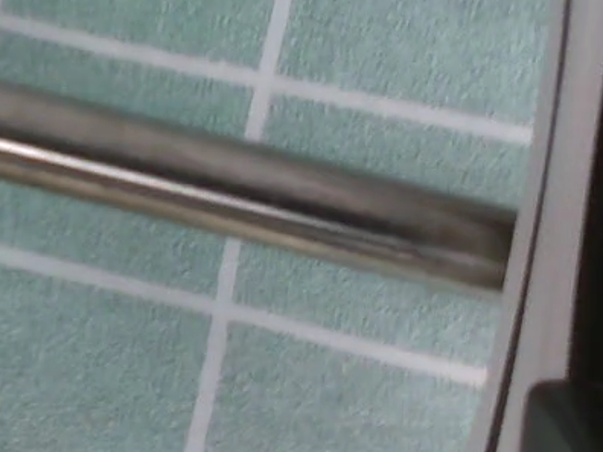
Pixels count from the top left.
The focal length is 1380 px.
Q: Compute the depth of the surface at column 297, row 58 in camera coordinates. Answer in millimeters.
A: 233
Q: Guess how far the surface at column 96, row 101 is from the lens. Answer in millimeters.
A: 228
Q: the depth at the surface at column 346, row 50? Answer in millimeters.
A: 234
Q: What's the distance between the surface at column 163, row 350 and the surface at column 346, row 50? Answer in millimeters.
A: 59
